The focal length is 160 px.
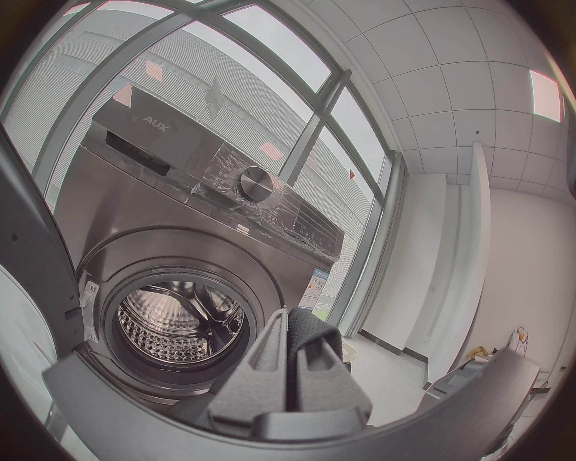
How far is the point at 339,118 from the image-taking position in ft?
4.611

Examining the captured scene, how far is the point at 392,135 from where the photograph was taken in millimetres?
1858

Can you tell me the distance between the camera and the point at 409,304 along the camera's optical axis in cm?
169.5

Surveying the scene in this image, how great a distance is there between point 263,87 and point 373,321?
3.049 meters

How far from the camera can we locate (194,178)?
0.647 feet

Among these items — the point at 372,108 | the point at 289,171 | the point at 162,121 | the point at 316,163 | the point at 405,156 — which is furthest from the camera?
the point at 405,156

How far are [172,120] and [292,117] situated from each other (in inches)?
50.97

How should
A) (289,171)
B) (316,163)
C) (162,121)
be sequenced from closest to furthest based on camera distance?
(162,121)
(289,171)
(316,163)

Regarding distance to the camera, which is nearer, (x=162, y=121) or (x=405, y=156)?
(x=162, y=121)

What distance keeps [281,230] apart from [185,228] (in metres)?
0.165

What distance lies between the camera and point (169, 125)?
166 mm

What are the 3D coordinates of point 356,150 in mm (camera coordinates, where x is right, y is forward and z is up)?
(794, 1589, 923)

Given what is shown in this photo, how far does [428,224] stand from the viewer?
1.905m

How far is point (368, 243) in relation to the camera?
1955 millimetres

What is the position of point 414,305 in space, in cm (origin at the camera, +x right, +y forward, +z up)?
(175.2, 164.5, -103.9)

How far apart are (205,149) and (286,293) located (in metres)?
0.321

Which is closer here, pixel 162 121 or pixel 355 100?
pixel 162 121

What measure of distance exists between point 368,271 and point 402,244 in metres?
0.821

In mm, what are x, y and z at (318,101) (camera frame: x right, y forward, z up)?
(291, 1203, 1223)

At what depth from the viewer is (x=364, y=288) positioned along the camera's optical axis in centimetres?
181.7

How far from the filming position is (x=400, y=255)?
6.748ft

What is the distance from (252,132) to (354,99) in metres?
1.528

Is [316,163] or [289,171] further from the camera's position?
[316,163]
